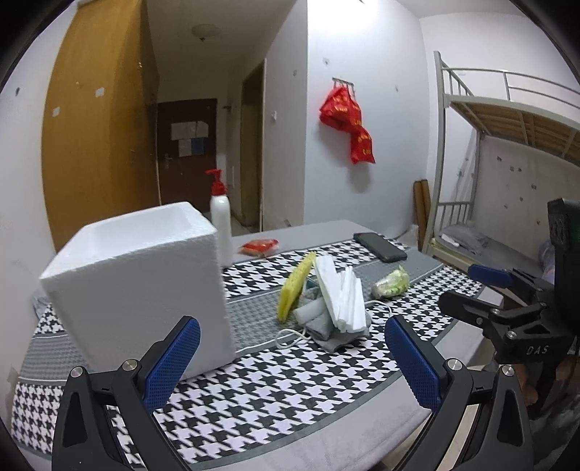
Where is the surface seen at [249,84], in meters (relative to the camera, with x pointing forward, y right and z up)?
(2.126, -0.510, 2.046)

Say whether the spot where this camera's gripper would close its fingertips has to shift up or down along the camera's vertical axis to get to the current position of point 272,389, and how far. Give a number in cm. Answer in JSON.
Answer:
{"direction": "down", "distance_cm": 11.3}

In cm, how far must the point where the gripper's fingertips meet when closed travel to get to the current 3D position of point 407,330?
6.8

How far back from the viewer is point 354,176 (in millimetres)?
1647

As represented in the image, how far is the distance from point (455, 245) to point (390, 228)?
0.871 m

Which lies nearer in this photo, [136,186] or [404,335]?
[404,335]

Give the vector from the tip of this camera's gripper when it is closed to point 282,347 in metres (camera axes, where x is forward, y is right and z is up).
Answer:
(0.134, -0.011, -0.086)

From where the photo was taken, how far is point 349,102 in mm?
1260

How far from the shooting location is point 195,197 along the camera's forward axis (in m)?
3.581

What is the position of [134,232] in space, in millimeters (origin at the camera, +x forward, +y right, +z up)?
(257, -222, 29)

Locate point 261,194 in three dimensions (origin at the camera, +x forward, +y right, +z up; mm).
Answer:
(2248, -309, 603)

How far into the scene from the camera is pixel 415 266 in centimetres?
47.0

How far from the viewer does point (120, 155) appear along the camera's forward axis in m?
1.137

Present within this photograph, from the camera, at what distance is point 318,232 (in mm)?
654

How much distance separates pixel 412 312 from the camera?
1.052ft

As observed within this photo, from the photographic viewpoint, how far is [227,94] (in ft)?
9.786

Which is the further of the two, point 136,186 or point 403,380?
point 136,186

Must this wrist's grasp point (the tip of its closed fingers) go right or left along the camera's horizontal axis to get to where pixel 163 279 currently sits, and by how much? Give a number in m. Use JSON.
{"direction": "left", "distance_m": 0.104}

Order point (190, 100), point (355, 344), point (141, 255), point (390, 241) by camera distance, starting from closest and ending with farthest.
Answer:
1. point (141, 255)
2. point (355, 344)
3. point (390, 241)
4. point (190, 100)

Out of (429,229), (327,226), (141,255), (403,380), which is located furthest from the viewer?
(429,229)

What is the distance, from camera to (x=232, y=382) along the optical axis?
0.214m

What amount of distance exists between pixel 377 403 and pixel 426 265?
15.47 inches

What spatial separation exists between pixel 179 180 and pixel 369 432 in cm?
399.9

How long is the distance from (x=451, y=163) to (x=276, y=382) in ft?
8.323

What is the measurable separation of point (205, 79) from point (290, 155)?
115.67 inches

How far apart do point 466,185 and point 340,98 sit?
155.5 cm

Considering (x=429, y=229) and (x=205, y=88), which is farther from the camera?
(x=205, y=88)
